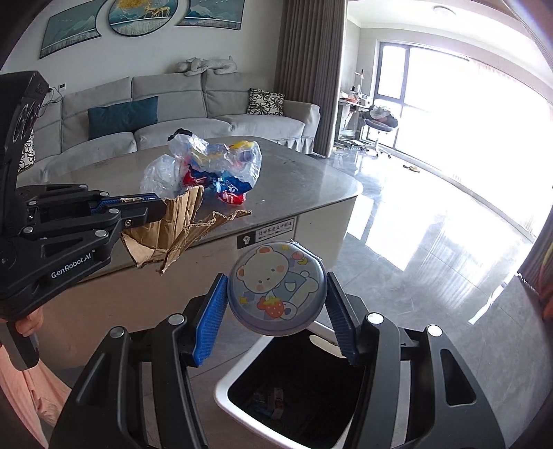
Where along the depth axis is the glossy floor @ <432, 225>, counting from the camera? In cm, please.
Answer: Approximately 129.3 cm
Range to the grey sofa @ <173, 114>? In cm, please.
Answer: Approximately 157.9 cm
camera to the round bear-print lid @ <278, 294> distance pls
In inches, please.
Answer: Approximately 4.1 in
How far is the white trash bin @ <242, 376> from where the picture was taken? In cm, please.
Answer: Approximately 25.2 cm
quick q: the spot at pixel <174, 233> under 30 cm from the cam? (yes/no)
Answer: Yes
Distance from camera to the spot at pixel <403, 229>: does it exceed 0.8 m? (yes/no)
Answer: Yes
